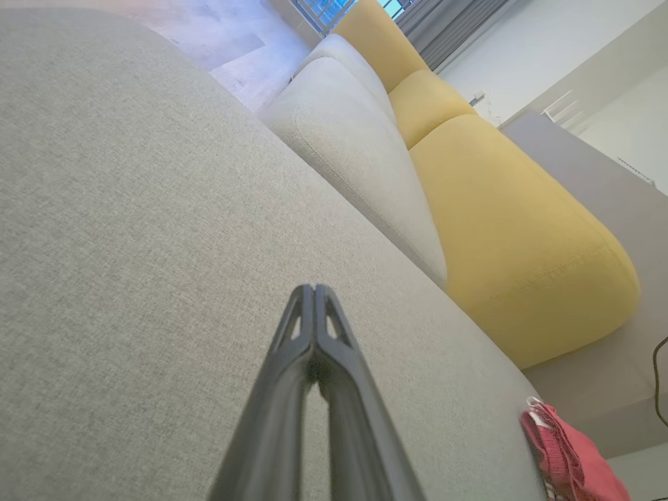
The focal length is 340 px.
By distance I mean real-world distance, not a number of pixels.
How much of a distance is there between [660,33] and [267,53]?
200.6 cm

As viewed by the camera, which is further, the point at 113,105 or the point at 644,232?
the point at 644,232

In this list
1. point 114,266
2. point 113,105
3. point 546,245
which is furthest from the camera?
point 546,245

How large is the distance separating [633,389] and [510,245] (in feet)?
1.350

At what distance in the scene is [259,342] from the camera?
0.218 metres

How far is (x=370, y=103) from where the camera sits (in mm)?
1304

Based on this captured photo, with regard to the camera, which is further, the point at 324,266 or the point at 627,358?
the point at 627,358

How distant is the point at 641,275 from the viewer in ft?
2.978

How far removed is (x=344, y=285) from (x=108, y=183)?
21.2 cm

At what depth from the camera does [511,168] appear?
3.580ft

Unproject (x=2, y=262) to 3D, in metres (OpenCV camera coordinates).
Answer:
(-0.149, 0.005, 0.138)

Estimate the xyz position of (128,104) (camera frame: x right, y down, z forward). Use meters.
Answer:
(-0.161, -0.116, 0.258)

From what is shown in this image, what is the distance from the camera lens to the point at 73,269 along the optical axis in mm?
159

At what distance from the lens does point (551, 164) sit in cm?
144.9

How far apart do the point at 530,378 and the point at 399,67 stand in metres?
2.503

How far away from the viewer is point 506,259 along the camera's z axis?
84.6cm

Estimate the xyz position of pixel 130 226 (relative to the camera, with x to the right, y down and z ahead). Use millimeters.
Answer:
(-121, -14, 195)

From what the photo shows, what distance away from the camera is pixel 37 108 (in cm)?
19.6

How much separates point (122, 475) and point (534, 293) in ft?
2.800

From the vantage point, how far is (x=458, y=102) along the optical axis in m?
1.791

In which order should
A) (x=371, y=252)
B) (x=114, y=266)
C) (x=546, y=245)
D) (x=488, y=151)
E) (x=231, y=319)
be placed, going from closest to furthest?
1. (x=114, y=266)
2. (x=231, y=319)
3. (x=371, y=252)
4. (x=546, y=245)
5. (x=488, y=151)

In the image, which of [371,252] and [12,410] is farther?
[371,252]

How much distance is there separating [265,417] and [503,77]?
270.0 centimetres
